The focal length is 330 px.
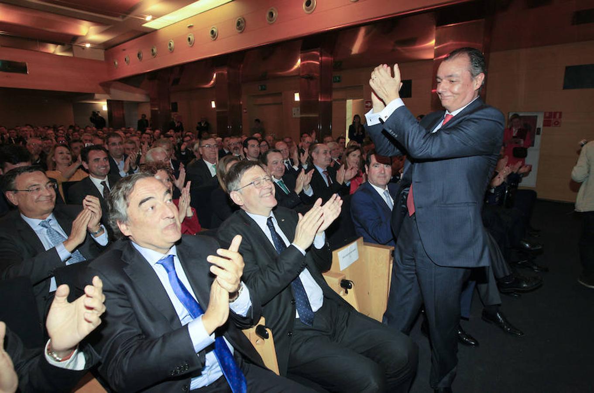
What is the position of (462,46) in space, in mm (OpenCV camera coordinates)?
(2618, -2366, 5195)

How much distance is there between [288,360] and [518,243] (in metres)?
3.31

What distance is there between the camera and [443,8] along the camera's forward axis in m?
5.12

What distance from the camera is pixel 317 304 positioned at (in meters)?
1.81

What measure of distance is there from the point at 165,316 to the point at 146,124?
15400 millimetres

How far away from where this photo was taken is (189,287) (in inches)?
55.5

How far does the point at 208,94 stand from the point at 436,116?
611 inches

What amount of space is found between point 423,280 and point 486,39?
5.22 metres

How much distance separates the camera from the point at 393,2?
5.63 metres

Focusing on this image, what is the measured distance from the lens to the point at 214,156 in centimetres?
516

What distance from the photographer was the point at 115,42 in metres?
13.9

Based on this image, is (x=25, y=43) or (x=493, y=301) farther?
(x=25, y=43)

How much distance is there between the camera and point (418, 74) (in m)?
8.93

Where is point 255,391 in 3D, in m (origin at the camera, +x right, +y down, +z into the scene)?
(-0.17, 0.82, 1.39)

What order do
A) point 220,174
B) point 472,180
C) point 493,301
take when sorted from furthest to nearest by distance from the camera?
point 220,174, point 493,301, point 472,180

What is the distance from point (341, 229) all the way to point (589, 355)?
198cm

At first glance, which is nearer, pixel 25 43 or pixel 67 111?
pixel 25 43

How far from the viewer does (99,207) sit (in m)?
2.15

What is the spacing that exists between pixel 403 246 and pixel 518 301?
6.93ft

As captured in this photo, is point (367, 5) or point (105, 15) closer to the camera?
point (367, 5)

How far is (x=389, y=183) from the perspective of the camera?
3213 millimetres

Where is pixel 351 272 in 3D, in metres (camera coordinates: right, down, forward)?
(0.38, 0.53, 2.30)

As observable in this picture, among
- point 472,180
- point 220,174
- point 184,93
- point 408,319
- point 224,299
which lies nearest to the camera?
point 224,299
